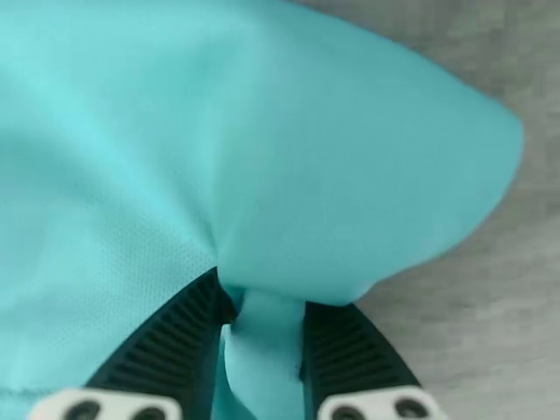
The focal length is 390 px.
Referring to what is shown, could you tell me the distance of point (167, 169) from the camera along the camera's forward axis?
124 millimetres

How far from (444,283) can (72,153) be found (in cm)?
13.5

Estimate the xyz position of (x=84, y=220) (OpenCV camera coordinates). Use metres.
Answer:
(-0.069, 0.004, 0.135)

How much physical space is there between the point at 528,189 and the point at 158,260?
0.126 metres

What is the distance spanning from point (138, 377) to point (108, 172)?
0.071 meters

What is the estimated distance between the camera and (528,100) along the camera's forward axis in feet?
0.386

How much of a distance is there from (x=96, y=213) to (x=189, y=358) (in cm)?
7.0

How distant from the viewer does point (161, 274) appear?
139mm

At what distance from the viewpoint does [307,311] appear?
112mm

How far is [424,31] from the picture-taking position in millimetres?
111

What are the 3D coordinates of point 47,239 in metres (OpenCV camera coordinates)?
(-0.083, 0.010, 0.136)

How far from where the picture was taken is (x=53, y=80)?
114mm

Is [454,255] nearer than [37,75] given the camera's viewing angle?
No

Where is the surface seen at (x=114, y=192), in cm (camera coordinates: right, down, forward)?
(-5.7, -0.6, 13.1)

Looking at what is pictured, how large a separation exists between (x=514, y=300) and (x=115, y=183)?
0.485 feet

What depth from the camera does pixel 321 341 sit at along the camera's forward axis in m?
0.096

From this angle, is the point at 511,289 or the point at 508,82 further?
the point at 511,289

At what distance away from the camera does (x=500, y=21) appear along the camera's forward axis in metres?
0.110

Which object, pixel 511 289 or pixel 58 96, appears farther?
pixel 511 289

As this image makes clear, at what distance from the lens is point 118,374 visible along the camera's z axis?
8.2 centimetres

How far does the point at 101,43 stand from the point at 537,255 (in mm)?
155
